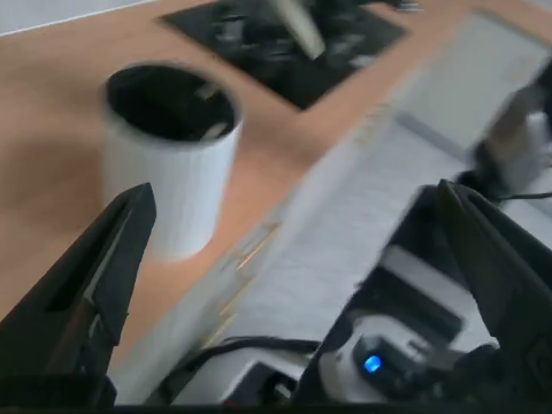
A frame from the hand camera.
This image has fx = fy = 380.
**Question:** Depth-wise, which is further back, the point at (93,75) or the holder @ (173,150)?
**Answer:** the point at (93,75)

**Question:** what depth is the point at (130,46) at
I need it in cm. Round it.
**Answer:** ~78 cm

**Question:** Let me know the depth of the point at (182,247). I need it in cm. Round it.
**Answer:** ~48 cm

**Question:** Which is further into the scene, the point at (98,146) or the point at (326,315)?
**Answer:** the point at (326,315)

